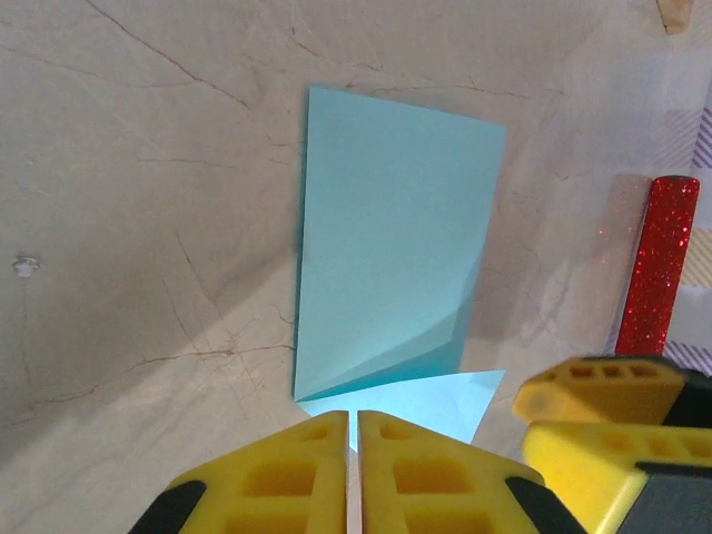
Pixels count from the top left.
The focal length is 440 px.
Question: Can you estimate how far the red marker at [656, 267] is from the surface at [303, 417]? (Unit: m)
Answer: around 0.421 m

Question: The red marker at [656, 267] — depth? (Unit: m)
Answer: around 0.423 m

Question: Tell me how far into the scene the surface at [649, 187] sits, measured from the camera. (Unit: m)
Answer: around 0.444 m

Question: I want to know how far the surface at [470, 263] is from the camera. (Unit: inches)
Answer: around 8.3 in

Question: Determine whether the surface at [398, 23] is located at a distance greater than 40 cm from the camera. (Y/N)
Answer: N

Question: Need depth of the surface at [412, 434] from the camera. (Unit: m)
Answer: around 0.078 m

